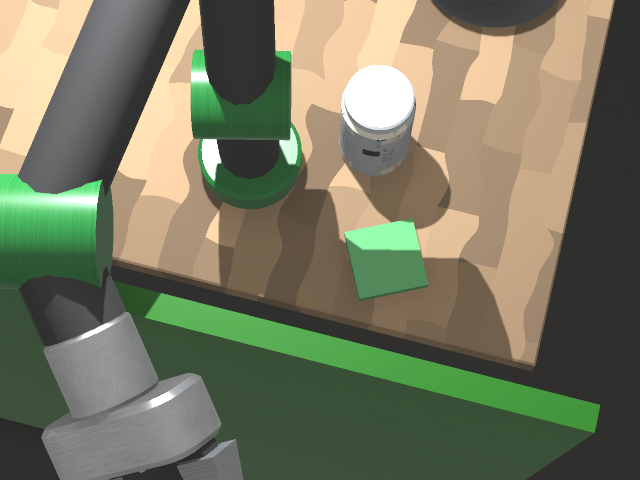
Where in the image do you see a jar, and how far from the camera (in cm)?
(376, 120), 121.8 cm

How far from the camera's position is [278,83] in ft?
3.73

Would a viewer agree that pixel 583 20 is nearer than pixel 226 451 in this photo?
No

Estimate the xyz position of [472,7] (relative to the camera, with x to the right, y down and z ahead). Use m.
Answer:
(0.155, -0.236, 1.377)

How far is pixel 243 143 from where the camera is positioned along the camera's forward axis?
1.20 metres

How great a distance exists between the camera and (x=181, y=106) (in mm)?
1357

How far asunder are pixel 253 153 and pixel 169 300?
30.7 cm

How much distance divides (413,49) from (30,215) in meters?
0.61

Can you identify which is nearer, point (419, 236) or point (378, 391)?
point (378, 391)

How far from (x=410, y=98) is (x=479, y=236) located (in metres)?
0.17

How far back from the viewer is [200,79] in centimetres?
113.6

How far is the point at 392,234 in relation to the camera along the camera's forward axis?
1.31 meters

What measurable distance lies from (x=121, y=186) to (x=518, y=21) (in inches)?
16.96

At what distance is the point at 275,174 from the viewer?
1.30 metres

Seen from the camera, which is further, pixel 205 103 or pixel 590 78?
pixel 590 78

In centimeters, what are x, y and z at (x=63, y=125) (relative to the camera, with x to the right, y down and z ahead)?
(-16.5, -7.4, 87.5)

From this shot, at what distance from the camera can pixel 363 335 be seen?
81.12 inches

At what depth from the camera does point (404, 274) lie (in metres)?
1.30
